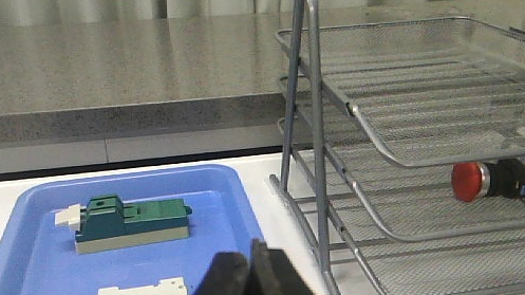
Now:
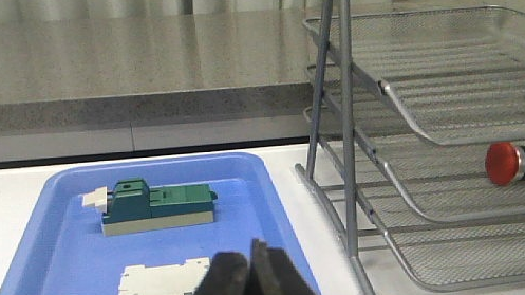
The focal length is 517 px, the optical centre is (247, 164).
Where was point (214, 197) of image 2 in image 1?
[189, 211]
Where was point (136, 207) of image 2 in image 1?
[110, 225]
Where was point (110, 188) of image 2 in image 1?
[83, 205]
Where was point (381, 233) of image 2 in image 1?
[351, 248]
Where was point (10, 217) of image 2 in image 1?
out of view
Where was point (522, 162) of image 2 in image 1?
[485, 179]
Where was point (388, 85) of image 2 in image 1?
[355, 105]
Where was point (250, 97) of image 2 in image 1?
[224, 108]
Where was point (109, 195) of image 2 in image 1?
[82, 212]
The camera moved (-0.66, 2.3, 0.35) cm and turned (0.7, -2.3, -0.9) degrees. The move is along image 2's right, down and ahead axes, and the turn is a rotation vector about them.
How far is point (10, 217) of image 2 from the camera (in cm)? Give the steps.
Same point in image 1: out of view, so can't triangulate
Depth ≈ 60.4 cm
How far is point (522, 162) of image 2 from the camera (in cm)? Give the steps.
Same point in image 1: (485, 179)
Lens distortion: small
Without the rotation = (485, 179) rotated by (-0.7, 2.3, 0.9) degrees = (510, 190)
Shift in y = 190 − 162 = 28 px
Pixels from centre = 190 − 164 = 26 px
Depth = (focal length × move down − pixels from centre × move ahead) ÷ shift = (517 × 2.3 − 26 × 0.35) ÷ 28 = (1189.1 − 9.1) ÷ 28 = 1180 ÷ 28 = 42.1 cm
